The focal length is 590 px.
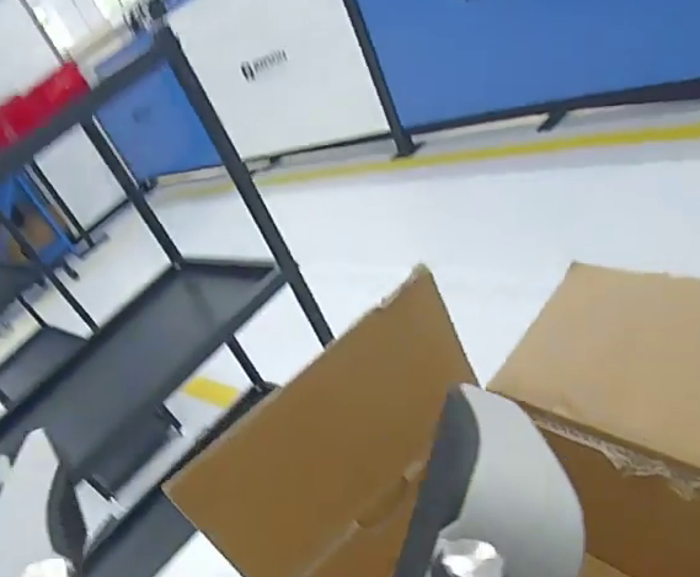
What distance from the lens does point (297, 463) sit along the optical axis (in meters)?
0.365

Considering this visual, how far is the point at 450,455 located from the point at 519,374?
0.372m

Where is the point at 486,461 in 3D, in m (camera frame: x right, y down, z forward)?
(0.021, 0.027, 0.091)

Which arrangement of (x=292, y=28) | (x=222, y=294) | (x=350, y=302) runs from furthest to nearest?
1. (x=292, y=28)
2. (x=350, y=302)
3. (x=222, y=294)

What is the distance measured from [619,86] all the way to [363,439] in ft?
7.806

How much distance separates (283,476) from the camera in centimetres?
36.2

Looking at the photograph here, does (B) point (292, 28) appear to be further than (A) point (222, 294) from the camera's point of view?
Yes

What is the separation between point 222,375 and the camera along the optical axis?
2.107 metres

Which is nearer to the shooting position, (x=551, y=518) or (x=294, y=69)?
(x=551, y=518)

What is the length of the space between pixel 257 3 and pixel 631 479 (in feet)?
10.449

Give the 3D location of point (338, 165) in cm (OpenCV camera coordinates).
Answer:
(-7.9, -66.5, 349.7)

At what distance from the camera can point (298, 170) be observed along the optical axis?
372.1cm

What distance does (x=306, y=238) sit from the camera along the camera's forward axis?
287.8 centimetres

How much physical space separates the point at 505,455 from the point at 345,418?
294mm

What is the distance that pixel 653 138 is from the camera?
2289 mm

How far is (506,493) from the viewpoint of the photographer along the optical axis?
0.088m

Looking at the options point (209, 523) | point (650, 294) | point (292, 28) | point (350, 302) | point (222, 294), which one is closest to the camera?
point (209, 523)

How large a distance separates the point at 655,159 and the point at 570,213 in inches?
13.72

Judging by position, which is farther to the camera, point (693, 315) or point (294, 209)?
point (294, 209)

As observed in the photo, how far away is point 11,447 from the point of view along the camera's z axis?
0.820 meters

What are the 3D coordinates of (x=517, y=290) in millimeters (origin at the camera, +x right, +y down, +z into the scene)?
(495, 20, 1881)

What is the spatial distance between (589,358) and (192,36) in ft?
11.717

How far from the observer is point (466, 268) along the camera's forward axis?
2094mm
